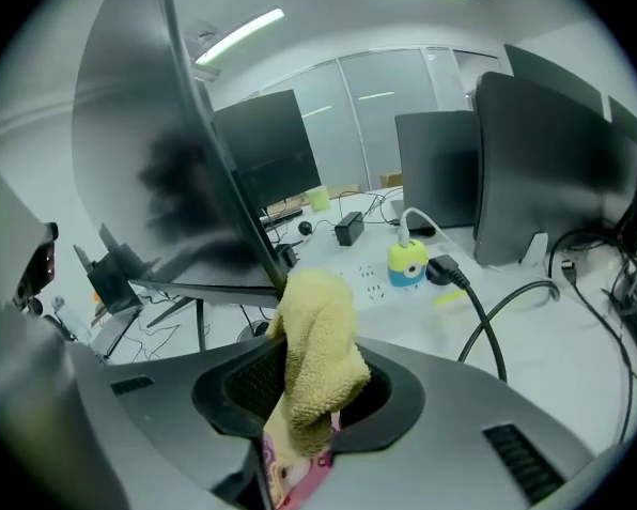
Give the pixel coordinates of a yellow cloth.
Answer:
(315, 348)

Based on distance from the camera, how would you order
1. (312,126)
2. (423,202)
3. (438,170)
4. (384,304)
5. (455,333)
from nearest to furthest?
(455,333) < (384,304) < (438,170) < (423,202) < (312,126)

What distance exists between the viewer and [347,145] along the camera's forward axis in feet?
6.61

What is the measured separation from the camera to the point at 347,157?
2.10m

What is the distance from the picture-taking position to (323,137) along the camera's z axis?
200.3 centimetres

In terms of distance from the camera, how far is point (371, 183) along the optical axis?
7.357 ft

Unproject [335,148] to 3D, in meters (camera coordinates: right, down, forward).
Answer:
(0.244, -1.541, 2.063)

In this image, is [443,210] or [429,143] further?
[443,210]

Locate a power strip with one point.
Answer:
(375,292)

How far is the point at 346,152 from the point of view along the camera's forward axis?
206.7cm

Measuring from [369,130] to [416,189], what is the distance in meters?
2.28

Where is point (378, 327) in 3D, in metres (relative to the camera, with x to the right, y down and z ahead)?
(0.069, 0.083, 0.169)

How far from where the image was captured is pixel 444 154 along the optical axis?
0.22 m

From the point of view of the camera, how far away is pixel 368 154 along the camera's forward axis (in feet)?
6.64

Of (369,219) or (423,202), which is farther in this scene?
(369,219)

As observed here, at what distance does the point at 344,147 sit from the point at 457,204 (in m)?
2.29

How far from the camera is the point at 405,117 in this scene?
0.658 feet

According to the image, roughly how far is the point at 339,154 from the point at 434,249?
2.34m

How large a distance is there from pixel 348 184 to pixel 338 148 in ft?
1.84
